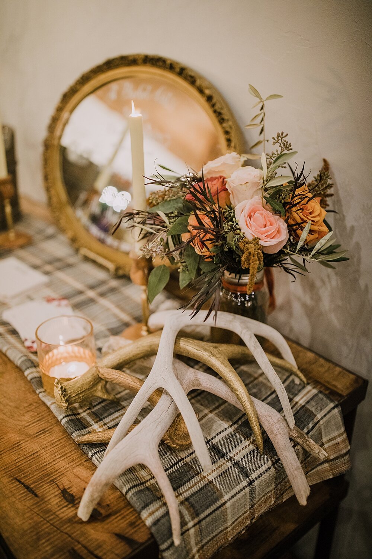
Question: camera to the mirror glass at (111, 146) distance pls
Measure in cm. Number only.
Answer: 139.6

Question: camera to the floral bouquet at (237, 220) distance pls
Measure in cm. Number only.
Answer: 92.5

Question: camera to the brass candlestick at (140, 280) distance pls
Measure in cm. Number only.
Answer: 115.6

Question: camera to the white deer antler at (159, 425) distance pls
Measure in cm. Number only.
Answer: 90.5

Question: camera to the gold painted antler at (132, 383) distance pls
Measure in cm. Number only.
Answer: 98.5

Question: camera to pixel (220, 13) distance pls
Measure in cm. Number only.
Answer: 112.0

